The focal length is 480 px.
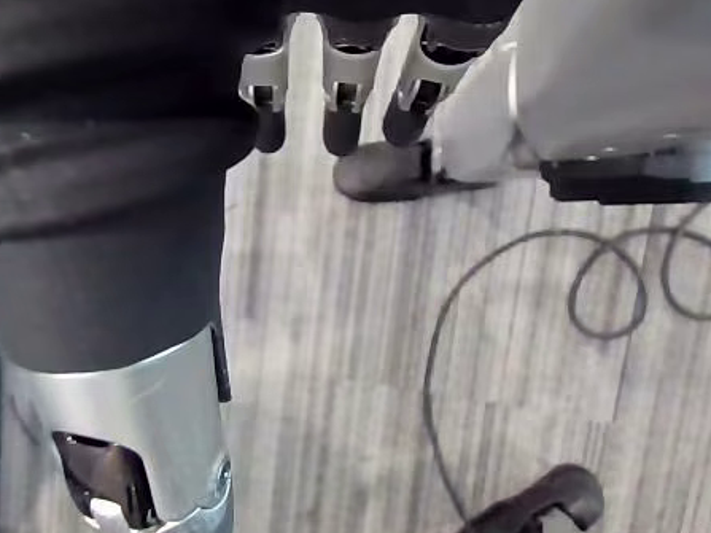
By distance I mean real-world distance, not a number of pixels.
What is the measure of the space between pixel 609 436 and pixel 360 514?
313 millimetres

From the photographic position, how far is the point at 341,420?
616 millimetres

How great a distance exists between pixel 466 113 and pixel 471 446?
41.6 centimetres

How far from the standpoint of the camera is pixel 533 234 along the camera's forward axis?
599 millimetres

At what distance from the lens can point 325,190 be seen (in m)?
0.598

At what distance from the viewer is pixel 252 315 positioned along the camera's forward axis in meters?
0.616

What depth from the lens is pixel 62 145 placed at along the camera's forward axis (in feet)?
0.143

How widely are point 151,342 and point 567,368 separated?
0.625 metres

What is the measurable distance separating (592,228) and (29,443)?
80.4cm

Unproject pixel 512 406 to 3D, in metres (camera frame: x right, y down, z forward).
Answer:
(0.186, 0.168, 0.609)

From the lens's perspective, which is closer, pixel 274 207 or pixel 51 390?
pixel 51 390

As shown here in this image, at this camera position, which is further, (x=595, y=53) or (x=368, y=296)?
(x=368, y=296)

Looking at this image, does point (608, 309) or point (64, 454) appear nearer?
point (64, 454)

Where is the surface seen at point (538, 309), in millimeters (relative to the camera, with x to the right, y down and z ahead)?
(214, 50, 605)

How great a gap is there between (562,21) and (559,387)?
1.710 feet

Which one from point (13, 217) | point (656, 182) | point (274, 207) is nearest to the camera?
point (13, 217)

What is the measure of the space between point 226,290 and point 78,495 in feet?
1.856

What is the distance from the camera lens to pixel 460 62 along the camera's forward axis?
12.3 cm

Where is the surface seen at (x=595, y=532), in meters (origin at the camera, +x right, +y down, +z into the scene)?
(0.280, 0.313, 0.612)

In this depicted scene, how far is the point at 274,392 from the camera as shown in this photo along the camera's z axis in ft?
2.035

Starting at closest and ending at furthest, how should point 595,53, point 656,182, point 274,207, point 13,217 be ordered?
1. point 13,217
2. point 595,53
3. point 656,182
4. point 274,207

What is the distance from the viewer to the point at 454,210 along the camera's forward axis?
0.595 m

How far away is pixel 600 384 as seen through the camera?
0.610 metres
